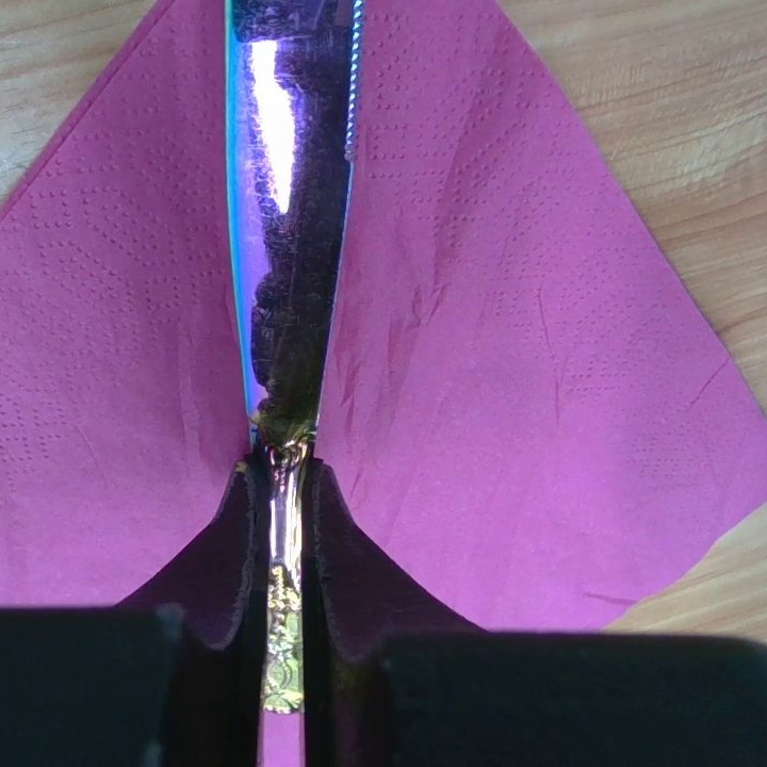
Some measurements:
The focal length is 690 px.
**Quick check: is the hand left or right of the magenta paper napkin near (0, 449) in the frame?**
Right.

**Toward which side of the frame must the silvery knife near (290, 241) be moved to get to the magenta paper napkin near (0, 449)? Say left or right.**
Left.

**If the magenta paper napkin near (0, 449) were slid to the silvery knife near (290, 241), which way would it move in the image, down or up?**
Up.

